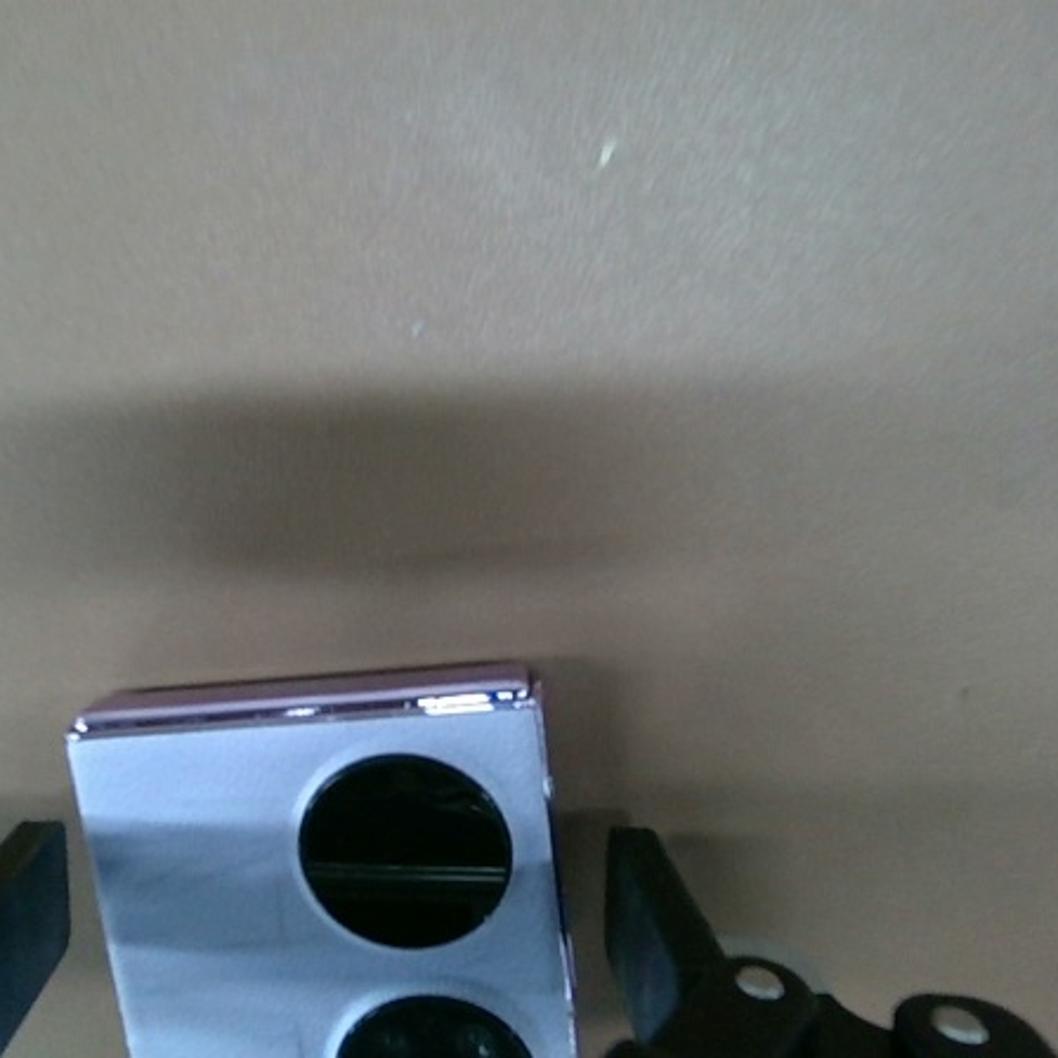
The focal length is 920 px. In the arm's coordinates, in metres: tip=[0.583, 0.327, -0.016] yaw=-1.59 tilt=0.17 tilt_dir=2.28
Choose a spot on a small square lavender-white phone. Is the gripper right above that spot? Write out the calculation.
Small square lavender-white phone: pixel (322, 872)
Going straight down, the gripper lands at: (339, 847)
Gap right in the picture ≈ 0.004 m
Gap up in the picture ≈ 0.014 m, ignoring height (the point only appears below the landing spot because of the viewpoint)
Picture right, in the arm's axes = (cos(yaw), sin(yaw)) = (cos(-1.59), sin(-1.59)) = (-0.019, -1.000)
Picture up, in the arm's axes = (-sin(yaw), cos(yaw)) = (1.000, -0.019)
Move = gap right × picture right + gap up × picture up = 0.004 × (-0.019, -1.000) + 0.014 × (1.000, -0.019) = (0.014, -0.004) m
Target = tip + move = (0.583, 0.327) + (0.014, -0.004) = (0.597, 0.323) m
Distance to move = √(0.014² + (-0.004)²) = 0.015 m
Lined up (within 0.02 m)? 0.015 < 0.02, so yes
